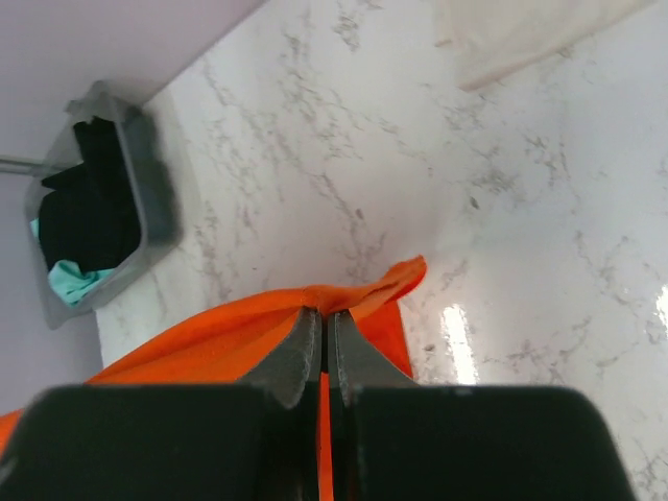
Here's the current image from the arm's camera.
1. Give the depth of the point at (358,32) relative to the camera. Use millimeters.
I'd estimate 457 millimeters.
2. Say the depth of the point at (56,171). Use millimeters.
About 815 millimeters from the camera.
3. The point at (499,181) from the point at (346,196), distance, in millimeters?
Approximately 170 millimeters.
